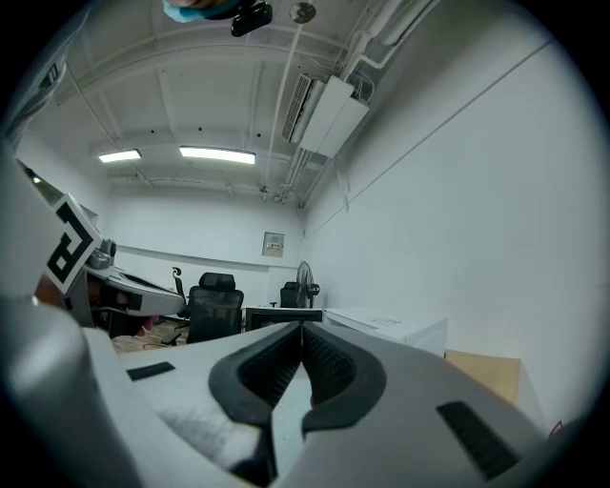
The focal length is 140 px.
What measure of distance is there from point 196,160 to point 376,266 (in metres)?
3.506

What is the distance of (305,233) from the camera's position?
10.498 feet

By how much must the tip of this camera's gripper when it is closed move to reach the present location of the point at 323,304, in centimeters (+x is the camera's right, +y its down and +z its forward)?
(27.1, 75.5, 187.4)

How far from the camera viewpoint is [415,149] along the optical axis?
83.8 cm

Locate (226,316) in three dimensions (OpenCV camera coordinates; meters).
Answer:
(-0.724, 0.630, 1.155)

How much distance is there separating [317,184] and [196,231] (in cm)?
270.3

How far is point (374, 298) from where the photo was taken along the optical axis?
1.146m

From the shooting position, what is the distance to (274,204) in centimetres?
327.2

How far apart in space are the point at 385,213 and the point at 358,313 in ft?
3.172

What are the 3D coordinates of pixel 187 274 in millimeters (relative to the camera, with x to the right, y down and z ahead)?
(-2453, 554, 2483)

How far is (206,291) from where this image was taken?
116.0cm

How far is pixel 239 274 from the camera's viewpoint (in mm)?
2824

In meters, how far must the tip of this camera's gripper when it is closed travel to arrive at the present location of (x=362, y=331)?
0.385

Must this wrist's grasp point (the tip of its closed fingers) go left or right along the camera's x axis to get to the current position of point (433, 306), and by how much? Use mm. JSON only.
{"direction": "right", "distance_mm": 771}

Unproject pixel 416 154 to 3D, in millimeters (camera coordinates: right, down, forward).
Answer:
(857, -724, 834)

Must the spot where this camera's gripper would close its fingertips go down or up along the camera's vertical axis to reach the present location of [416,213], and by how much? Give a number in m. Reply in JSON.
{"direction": "up", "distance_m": 0.296}

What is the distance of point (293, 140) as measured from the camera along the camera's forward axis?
1.647 metres

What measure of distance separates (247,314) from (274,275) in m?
2.501

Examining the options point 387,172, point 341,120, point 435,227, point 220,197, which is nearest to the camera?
point 435,227

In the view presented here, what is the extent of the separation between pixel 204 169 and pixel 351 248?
10.587 feet

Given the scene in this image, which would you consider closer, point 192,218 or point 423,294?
point 423,294

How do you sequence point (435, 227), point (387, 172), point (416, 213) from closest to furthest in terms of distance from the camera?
point (435, 227) < point (416, 213) < point (387, 172)

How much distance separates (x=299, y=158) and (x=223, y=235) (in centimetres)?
214.3

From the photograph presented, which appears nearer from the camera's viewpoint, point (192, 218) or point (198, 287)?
point (198, 287)

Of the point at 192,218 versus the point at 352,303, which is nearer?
the point at 352,303

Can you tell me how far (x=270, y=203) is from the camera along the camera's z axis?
3.242 metres

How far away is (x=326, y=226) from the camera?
2.244 m
